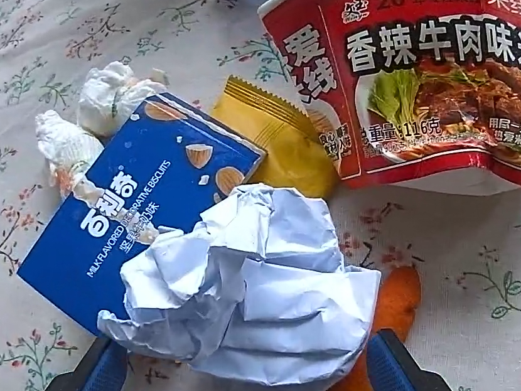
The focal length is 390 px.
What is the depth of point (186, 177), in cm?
14.5
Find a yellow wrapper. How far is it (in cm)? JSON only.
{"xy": [277, 145], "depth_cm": 17.8}
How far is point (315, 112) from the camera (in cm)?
15.4
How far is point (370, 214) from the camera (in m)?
0.166
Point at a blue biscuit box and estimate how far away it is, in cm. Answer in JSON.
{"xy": [139, 195], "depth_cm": 14.2}
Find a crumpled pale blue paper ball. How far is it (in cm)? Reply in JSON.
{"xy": [246, 295], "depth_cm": 12.0}
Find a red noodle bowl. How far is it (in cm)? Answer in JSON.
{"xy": [434, 76], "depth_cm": 11.1}
